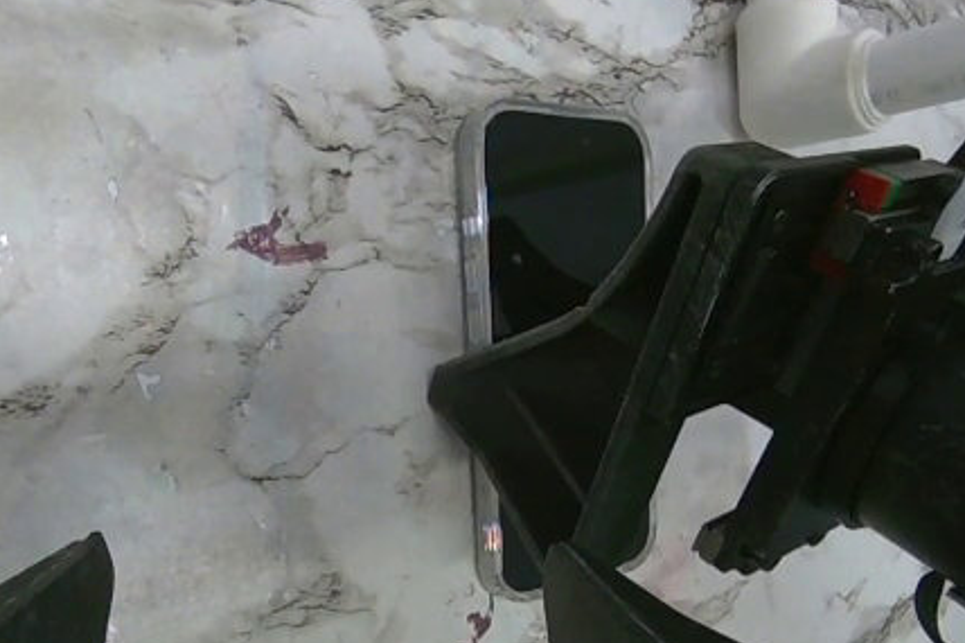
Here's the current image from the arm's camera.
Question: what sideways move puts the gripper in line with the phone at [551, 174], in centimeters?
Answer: About 6.4 cm right.

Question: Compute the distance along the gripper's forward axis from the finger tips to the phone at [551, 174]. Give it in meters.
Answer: 0.157 m forward.

